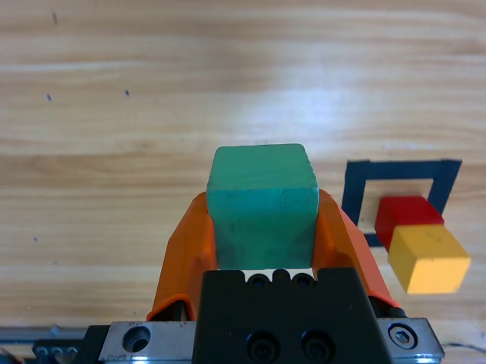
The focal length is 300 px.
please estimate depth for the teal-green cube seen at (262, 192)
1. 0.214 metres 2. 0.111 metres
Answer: 2. 0.111 metres
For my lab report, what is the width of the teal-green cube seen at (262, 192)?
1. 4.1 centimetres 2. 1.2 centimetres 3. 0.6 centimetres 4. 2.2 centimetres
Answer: 1. 4.1 centimetres
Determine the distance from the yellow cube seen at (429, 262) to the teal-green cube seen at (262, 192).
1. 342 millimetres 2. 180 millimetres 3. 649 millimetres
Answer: 2. 180 millimetres
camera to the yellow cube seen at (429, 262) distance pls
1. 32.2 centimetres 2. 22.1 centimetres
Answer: 2. 22.1 centimetres
